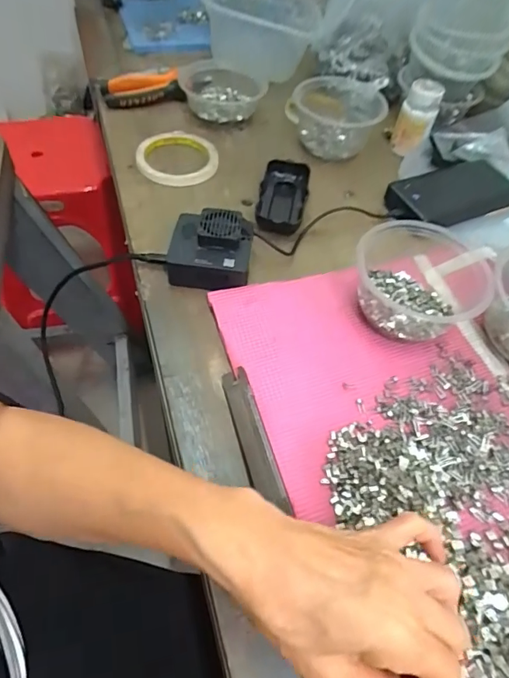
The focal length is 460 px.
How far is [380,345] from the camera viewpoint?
1.345ft

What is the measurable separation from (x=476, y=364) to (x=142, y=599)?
418 mm

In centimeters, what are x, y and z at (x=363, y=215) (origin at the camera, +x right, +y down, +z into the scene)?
(12.1, -13.7, 50.4)

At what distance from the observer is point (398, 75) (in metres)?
0.638

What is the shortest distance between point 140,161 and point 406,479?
0.438m

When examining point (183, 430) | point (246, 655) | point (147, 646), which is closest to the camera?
point (246, 655)

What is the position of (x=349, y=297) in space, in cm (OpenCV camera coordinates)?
(8.9, -3.8, 42.5)

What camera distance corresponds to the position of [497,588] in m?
0.296

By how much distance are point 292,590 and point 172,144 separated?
520 mm

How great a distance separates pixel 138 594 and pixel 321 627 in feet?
1.145

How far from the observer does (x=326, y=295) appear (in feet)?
1.398

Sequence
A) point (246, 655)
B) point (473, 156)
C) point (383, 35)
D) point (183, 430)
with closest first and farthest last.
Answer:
point (246, 655), point (183, 430), point (473, 156), point (383, 35)

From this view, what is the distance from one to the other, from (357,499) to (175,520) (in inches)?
5.59

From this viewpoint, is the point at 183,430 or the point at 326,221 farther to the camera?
the point at 326,221

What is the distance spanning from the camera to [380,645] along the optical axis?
0.208 metres

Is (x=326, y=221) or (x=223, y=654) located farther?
(x=326, y=221)

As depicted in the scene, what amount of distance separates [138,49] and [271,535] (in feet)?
2.433

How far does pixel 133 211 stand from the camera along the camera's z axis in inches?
20.36

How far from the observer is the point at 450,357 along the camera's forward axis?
409 mm

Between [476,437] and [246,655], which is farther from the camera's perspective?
[476,437]

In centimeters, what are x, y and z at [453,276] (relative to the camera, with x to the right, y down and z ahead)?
(20.4, -6.4, 46.8)

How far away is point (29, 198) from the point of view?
707 mm

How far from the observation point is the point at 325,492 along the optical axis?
1.085 ft
